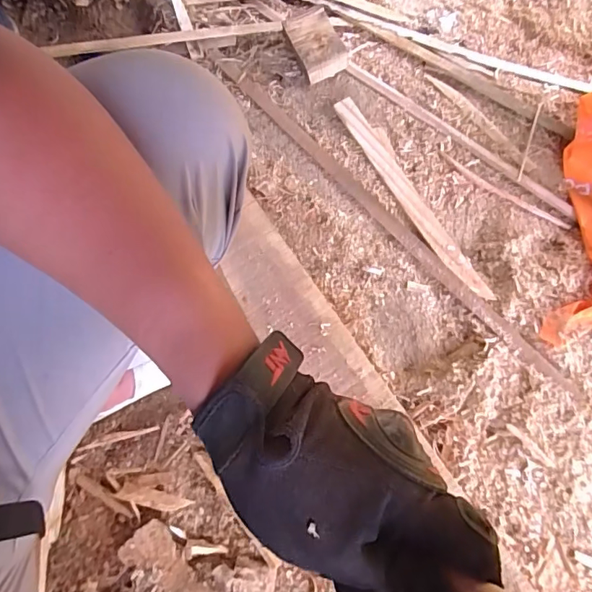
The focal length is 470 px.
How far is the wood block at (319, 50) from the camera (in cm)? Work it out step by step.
Opposite edges: (301, 13), (333, 77)
Physical span ≈ 13.2 cm
Span in pixels = √((333 − 301)² + (77 − 13)²) = 72 px
Distance = focal length × physical span / span in pixels = 470 × 13.2 / 72 = 86.2 cm
